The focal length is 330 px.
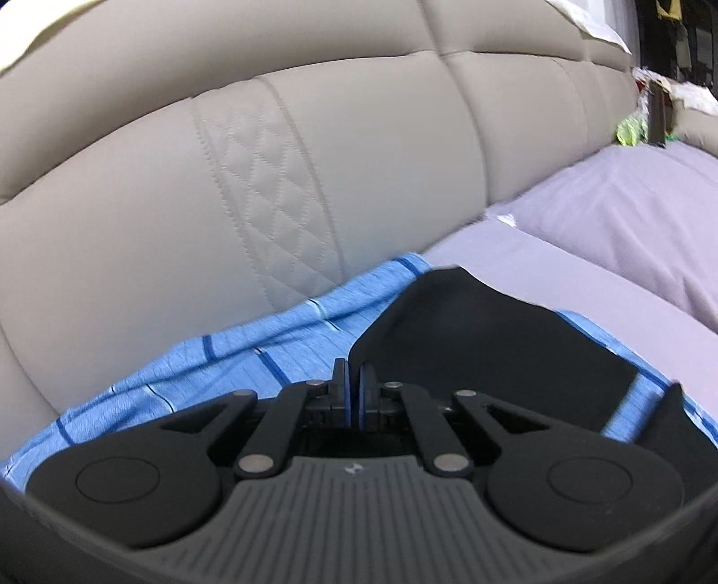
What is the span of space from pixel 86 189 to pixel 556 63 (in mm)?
842

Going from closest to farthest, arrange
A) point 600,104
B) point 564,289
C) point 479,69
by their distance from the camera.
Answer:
1. point 564,289
2. point 479,69
3. point 600,104

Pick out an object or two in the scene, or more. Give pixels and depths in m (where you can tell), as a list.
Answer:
- beige sofa backrest [225,179]: 0.275 m
- black cloth [471,333]
- pants [251,372]: 0.267 m
- lilac sheet [605,225]: 0.380 m

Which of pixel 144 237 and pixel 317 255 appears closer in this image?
pixel 144 237

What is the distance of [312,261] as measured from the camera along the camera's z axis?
1.054 ft

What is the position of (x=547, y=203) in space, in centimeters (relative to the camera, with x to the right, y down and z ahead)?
(29.7, -12.4, 45.7)

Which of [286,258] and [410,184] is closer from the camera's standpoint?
[286,258]

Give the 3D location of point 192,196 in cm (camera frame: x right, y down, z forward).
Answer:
(-14.5, -7.6, 26.5)

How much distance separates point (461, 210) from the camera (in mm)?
433

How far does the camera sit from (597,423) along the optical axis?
168 millimetres

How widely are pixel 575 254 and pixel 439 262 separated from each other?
197 millimetres

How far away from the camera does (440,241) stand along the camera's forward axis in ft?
1.363

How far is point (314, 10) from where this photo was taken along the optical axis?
294mm

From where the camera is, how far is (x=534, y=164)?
0.502 m

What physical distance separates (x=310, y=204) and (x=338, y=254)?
0.188 feet

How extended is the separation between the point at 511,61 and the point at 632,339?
502 millimetres

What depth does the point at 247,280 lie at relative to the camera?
11.64 inches

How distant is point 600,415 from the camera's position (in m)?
0.172
